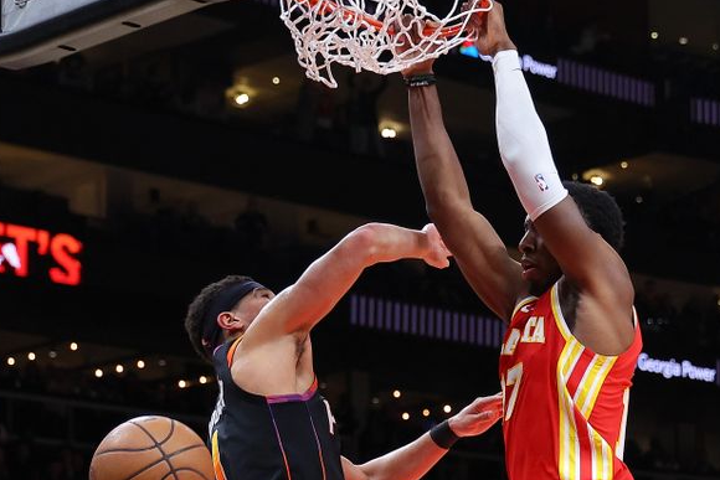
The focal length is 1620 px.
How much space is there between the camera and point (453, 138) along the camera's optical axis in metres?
32.7

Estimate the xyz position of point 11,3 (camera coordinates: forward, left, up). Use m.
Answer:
(5.87, 1.25, 0.85)

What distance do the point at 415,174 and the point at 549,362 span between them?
22015 mm

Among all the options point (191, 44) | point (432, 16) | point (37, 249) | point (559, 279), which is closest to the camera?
point (559, 279)

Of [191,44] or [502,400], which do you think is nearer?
[502,400]

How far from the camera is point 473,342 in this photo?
26.2 meters

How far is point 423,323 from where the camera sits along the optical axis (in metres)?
25.7

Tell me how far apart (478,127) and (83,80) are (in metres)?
10.2

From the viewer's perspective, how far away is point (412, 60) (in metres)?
5.54

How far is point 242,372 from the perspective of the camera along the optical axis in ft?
17.8

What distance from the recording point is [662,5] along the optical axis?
114ft

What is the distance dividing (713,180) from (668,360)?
292 inches

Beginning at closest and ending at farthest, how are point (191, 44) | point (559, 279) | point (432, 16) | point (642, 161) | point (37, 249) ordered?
point (559, 279), point (432, 16), point (37, 249), point (191, 44), point (642, 161)

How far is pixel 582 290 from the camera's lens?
4720 millimetres

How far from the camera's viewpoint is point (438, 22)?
5.71 meters

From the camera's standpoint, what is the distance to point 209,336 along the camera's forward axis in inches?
228

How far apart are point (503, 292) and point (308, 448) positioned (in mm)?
855

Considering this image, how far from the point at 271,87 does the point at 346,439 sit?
9325 mm

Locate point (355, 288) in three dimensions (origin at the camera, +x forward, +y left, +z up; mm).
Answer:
(25037, 67, -748)

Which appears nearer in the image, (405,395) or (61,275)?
(61,275)

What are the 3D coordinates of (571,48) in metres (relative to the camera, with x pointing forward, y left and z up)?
(31.44, -4.12, 3.72)

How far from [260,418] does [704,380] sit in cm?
2410

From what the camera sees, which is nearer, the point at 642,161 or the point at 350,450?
the point at 350,450
